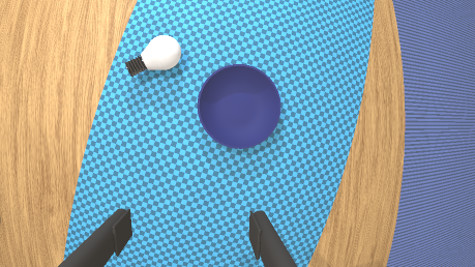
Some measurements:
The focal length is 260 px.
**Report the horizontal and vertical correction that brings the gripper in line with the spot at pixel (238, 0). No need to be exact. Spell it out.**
Right six centimetres, then up twenty-six centimetres.

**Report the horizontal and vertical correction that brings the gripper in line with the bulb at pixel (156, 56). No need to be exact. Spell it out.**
Left six centimetres, then up fifteen centimetres.

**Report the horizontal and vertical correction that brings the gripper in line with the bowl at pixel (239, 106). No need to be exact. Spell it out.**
Right six centimetres, then up eight centimetres.

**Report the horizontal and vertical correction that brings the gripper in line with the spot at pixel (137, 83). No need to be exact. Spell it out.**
Left ten centimetres, then up twelve centimetres.

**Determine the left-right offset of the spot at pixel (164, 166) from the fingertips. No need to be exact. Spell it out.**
Left six centimetres.

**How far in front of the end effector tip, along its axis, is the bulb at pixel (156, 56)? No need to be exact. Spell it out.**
Twenty centimetres.

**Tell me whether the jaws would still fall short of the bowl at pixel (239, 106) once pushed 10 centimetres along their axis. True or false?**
True.

